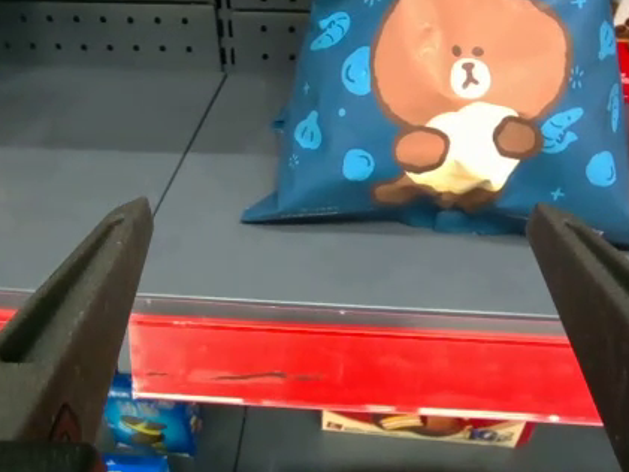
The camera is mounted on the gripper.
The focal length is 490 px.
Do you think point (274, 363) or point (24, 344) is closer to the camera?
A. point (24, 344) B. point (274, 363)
A
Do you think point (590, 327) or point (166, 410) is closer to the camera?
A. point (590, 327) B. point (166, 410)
A
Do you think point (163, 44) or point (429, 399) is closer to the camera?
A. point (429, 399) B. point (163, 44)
A
